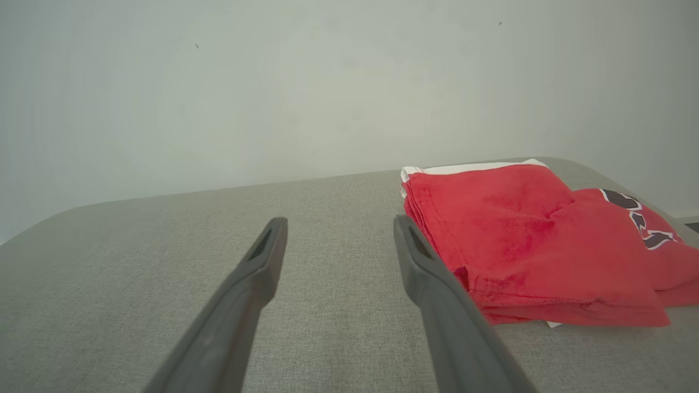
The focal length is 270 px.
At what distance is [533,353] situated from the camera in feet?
0.583

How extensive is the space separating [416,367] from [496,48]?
55.5 centimetres

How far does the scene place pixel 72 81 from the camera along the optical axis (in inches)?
21.71

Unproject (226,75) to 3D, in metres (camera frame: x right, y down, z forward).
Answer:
(-0.250, -0.285, 0.530)

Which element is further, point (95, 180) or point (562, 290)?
point (95, 180)

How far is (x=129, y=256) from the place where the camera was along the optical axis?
12.77 inches

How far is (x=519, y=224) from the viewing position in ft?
0.701

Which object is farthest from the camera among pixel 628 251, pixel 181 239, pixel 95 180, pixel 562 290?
pixel 95 180

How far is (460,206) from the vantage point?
0.228m

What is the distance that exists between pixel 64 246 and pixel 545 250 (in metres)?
0.603

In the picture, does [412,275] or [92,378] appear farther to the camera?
[92,378]

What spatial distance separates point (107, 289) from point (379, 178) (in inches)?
14.83

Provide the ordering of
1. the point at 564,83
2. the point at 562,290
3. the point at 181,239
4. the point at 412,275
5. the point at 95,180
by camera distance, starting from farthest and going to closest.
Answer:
1. the point at 95,180
2. the point at 564,83
3. the point at 181,239
4. the point at 562,290
5. the point at 412,275

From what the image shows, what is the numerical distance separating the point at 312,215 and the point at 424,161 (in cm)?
34.8

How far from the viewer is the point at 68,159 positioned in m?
0.649

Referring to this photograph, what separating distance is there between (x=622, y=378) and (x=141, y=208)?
0.628 metres

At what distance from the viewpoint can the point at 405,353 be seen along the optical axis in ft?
0.621

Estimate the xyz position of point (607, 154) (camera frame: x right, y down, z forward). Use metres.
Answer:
(0.560, -0.134, 0.557)

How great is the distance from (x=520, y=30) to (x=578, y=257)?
47.2 centimetres

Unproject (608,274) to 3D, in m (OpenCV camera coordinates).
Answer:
(0.184, 0.042, 0.182)

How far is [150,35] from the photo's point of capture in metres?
0.501

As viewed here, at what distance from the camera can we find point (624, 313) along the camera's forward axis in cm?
16.4

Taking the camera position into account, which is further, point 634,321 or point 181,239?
point 181,239
